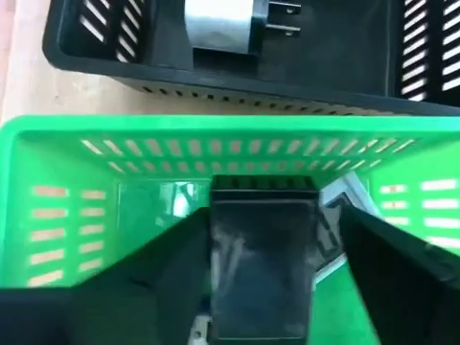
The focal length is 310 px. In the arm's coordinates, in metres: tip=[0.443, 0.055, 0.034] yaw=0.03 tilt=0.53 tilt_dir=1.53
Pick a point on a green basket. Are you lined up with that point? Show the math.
Green basket: pixel (100, 177)
Where the gripper would land: (283, 223)
Gap right in the picture ≈ -0.072 m
Gap up in the picture ≈ 0.018 m
Picture right, in the arm's axes = (cos(yaw), sin(yaw)) = (cos(0.03), sin(0.03)) = (1.000, 0.030)
Picture up, in the arm's axes = (-sin(yaw), cos(yaw)) = (-0.030, 1.000)
Move = gap right · picture right + gap up · picture up = -0.072 · (1.000, 0.030) + 0.018 · (-0.030, 1.000) = (-0.073, 0.016) m
New position = tip + move = (0.443, 0.055) + (-0.073, 0.016) = (0.370, 0.071) m
Distance to move = √((-0.073)² + 0.016²) = 0.075 m
Lined up (within 0.02 m)? 0.075 ≥ 0.02, so no
